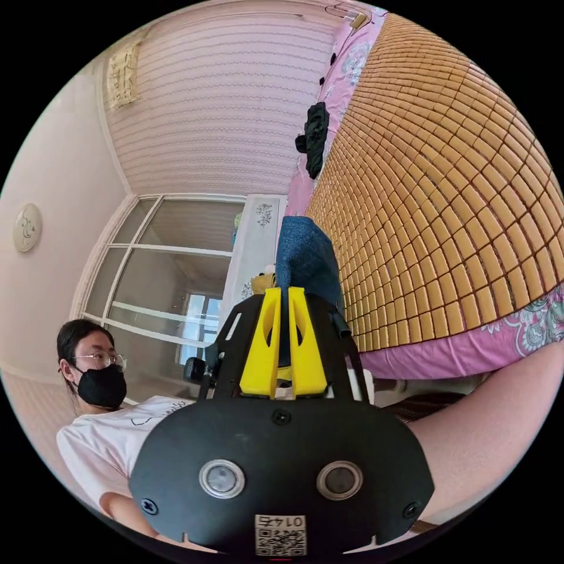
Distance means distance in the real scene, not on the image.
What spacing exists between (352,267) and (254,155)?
5.784 ft

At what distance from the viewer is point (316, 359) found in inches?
2.71

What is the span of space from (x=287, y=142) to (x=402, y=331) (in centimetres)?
190.9

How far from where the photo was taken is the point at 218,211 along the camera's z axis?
1.937 meters

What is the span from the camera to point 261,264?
1.736m

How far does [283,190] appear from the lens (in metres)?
1.883

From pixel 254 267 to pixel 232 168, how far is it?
1.199 metres

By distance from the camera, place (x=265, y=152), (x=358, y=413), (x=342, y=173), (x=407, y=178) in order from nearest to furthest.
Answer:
(x=358, y=413)
(x=407, y=178)
(x=342, y=173)
(x=265, y=152)

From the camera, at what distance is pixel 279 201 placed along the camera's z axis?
2017 millimetres

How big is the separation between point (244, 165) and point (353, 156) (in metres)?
1.604

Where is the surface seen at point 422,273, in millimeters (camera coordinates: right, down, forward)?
(245, -25, 226)

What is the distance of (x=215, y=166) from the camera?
151.2 centimetres

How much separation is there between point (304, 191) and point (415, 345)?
4.106 feet

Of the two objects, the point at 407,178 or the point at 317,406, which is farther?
the point at 407,178

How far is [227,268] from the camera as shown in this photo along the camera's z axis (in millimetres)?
1719

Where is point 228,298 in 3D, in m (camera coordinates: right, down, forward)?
(-0.543, 0.108, 1.606)

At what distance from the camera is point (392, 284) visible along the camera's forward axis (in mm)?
304

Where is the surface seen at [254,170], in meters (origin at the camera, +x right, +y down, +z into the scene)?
(-0.325, -1.352, 1.612)

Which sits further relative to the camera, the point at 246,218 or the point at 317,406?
the point at 246,218

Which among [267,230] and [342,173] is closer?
[342,173]

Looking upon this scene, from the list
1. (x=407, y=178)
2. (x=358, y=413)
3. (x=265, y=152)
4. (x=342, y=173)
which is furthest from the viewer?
(x=265, y=152)

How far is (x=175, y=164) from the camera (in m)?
1.380

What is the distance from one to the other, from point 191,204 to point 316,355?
2467 millimetres
